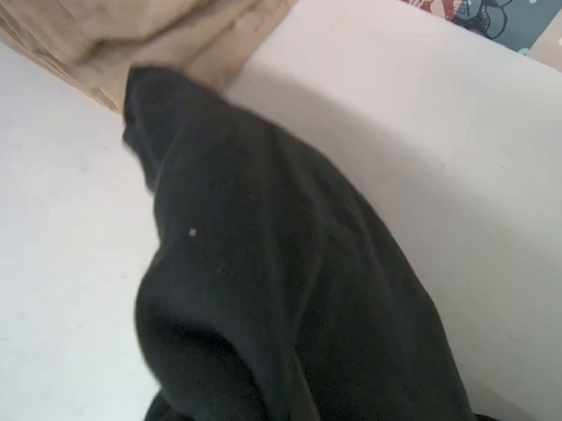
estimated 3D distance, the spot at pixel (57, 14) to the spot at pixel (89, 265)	24.3 cm.
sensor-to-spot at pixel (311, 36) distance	37.2 cm.
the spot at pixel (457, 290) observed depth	29.0 cm.
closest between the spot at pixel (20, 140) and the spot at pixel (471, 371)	The spot at pixel (471, 371).
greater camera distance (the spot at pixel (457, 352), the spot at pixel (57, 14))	The spot at pixel (57, 14).
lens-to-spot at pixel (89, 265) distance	28.5 cm.
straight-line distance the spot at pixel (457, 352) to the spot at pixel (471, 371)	1.3 cm.
